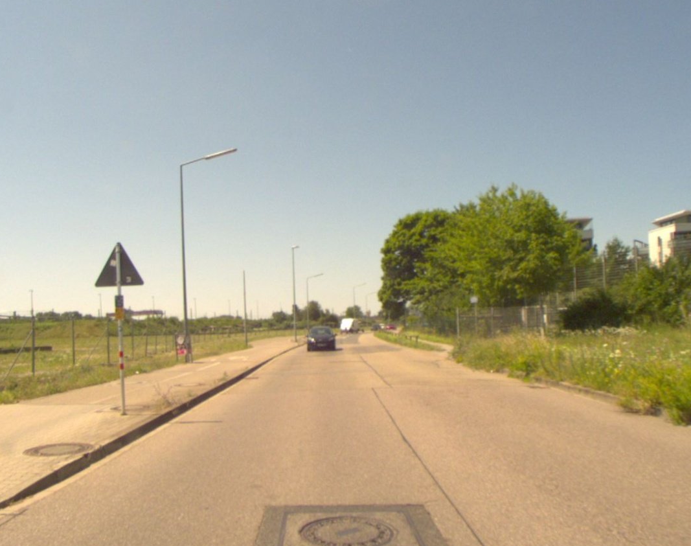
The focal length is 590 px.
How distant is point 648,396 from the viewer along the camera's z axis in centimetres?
945

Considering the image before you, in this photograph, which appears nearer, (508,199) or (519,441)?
(519,441)

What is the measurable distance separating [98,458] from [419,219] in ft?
210

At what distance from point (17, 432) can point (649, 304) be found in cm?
2693

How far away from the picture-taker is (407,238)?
66981 millimetres

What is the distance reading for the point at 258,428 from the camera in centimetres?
922

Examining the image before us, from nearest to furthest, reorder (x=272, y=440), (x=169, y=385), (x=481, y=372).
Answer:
(x=272, y=440) → (x=169, y=385) → (x=481, y=372)

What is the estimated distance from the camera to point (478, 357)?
19.2 m

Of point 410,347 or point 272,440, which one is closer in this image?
point 272,440

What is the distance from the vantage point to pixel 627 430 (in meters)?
8.97

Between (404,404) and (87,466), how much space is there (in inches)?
262

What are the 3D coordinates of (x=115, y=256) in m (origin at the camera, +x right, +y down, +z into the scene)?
(-3.83, -0.26, 9.45)

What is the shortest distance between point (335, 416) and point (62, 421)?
466cm

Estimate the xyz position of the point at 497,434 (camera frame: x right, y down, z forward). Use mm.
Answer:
(2131, 2346, 8545)

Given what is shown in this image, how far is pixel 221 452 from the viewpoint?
24.7ft

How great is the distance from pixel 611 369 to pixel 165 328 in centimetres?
2841

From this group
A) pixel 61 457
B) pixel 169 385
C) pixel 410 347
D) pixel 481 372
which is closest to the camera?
pixel 61 457

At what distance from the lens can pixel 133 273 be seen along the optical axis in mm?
9570

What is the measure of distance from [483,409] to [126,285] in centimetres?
665

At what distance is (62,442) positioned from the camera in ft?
24.9

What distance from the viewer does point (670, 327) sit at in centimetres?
2647

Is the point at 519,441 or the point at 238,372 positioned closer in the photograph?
the point at 519,441

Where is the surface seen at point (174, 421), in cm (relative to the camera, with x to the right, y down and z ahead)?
(-301, 259, 981)
